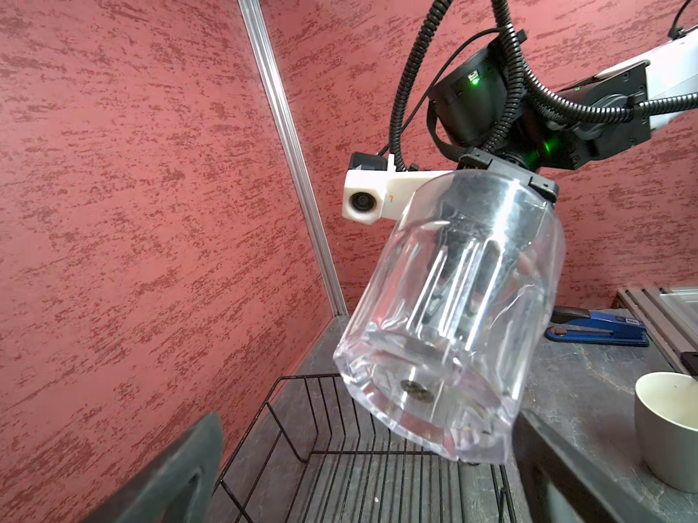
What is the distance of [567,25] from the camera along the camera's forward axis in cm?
51.1

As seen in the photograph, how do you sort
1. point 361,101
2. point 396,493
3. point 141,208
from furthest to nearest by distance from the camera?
point 361,101
point 141,208
point 396,493

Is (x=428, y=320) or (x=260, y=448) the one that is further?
(x=260, y=448)

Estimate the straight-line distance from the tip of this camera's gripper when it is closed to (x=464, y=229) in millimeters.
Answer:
75

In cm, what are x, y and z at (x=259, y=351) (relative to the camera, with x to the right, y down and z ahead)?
(-19.3, 18.5, 65.8)

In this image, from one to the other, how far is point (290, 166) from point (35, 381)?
0.628 meters

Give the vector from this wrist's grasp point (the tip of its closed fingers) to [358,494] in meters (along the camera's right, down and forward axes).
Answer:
(0.009, 0.261, 0.326)

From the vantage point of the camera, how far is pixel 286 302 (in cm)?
75.6

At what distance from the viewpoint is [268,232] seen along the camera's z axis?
0.717 meters

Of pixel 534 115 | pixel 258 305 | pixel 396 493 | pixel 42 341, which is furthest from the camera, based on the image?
pixel 258 305

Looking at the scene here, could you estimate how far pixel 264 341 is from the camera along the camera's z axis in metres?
0.674

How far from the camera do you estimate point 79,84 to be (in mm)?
408

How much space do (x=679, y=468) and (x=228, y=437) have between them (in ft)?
2.150

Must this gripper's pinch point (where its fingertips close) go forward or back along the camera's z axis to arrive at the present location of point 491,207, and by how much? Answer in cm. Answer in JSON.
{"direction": "forward", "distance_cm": 2.0}

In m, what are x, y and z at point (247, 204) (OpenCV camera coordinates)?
(-0.222, -0.119, 0.663)

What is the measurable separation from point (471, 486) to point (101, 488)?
48.1 centimetres

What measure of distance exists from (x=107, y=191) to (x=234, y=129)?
0.298 metres

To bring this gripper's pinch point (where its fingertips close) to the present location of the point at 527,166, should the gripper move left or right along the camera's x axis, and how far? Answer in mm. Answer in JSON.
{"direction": "right", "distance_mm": 143}

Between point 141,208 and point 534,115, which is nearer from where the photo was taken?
point 534,115

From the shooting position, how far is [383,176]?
21.9cm

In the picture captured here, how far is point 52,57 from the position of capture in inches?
15.16

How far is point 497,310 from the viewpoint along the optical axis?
104 mm

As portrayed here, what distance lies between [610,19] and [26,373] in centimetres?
97.5

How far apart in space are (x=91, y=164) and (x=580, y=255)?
917 millimetres

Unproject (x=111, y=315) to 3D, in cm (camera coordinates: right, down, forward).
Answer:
(-32.1, 6.8, 42.1)

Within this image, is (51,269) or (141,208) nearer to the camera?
(51,269)

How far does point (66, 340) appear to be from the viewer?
37.8cm
